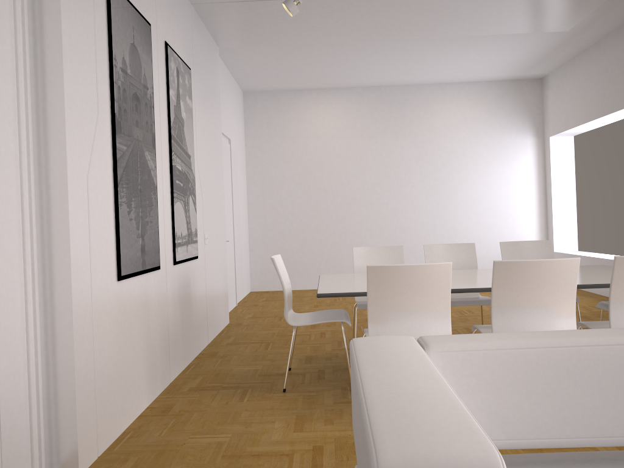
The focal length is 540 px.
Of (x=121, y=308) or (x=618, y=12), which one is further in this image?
(x=618, y=12)

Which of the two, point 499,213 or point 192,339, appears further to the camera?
point 499,213

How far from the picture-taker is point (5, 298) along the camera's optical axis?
2.33 meters

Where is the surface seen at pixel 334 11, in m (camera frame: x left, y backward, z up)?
(-0.23, -5.53, 2.16)

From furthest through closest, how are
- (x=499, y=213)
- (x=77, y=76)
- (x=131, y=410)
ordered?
(x=499, y=213) → (x=131, y=410) → (x=77, y=76)

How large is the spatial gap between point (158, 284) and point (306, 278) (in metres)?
5.66

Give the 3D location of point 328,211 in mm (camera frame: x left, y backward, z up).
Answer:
(-282, -9432, 201)

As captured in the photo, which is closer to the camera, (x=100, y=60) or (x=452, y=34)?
(x=100, y=60)

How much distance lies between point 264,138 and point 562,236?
17.6ft

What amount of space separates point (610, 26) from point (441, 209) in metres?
3.73

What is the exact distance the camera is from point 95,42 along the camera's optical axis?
2976mm

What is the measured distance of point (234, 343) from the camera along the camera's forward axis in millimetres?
5356

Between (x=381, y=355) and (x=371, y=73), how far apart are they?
781cm

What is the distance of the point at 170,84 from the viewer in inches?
171

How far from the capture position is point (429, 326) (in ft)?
10.0

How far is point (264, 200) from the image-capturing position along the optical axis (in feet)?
31.0

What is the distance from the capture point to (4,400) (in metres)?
2.30

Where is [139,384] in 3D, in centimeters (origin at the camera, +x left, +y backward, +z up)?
(110, -343, -103)

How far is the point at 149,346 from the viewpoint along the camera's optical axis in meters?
3.65

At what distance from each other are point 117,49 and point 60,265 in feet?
4.59

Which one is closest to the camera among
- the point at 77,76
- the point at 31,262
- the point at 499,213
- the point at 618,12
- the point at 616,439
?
the point at 616,439

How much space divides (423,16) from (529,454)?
5.18 meters

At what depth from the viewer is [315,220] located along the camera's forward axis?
9.44 m
